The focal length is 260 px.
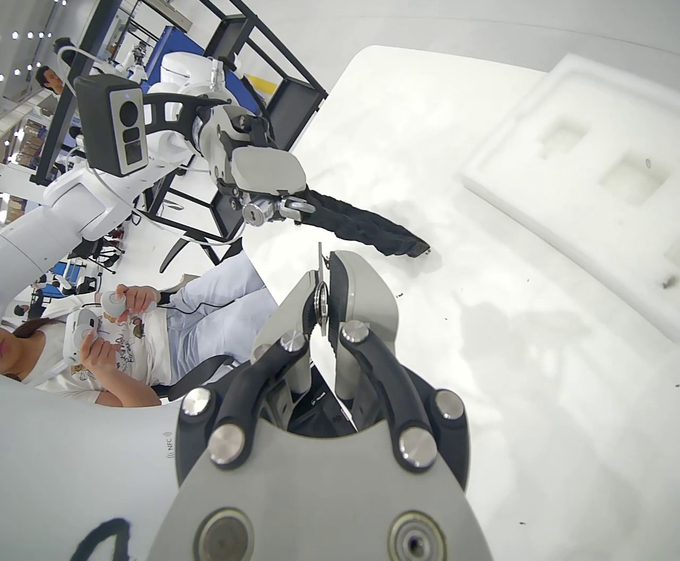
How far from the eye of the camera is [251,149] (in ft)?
0.654

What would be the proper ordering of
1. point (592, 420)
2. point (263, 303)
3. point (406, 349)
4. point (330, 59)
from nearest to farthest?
1. point (592, 420)
2. point (406, 349)
3. point (263, 303)
4. point (330, 59)

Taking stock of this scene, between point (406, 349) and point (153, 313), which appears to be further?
point (153, 313)

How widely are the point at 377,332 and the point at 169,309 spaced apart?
0.968 metres

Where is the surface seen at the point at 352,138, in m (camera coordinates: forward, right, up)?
(0.559, 0.045, 0.289)

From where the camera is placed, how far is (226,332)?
76.5 centimetres

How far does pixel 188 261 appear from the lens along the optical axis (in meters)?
2.332

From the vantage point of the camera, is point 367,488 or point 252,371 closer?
point 367,488

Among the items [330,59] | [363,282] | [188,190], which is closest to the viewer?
[363,282]

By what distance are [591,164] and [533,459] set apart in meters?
0.352

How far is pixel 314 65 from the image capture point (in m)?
1.820

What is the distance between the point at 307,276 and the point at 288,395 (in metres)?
0.056

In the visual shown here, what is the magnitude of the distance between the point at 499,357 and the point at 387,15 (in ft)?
6.719

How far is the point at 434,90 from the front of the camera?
456mm

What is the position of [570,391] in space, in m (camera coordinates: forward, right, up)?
(0.268, 0.273, -0.140)

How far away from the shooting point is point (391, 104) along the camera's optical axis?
51.1 centimetres

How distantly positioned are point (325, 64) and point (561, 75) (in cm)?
189.9

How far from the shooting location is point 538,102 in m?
0.312

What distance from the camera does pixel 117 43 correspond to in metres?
2.973

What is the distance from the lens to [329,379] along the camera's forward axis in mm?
467

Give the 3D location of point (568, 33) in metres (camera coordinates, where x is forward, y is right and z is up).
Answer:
(0.839, 0.912, 0.903)

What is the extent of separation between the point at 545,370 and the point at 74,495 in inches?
21.76

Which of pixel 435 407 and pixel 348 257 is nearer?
pixel 435 407
